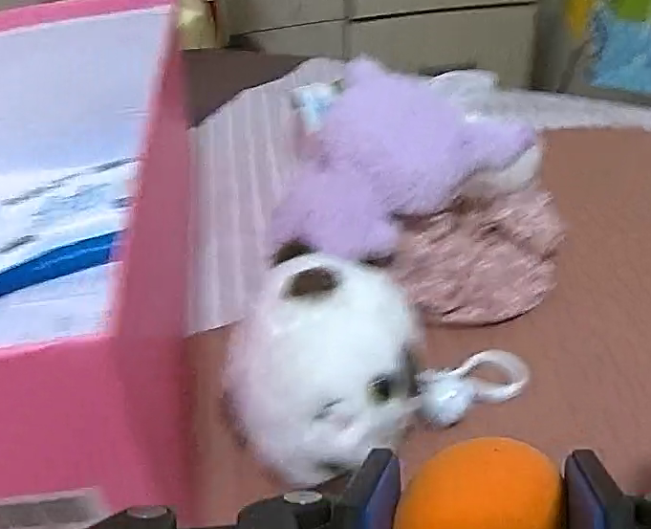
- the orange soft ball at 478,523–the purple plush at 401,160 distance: 20.7 cm
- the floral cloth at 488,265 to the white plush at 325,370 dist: 12.4 cm
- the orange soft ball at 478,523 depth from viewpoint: 12.5 cm
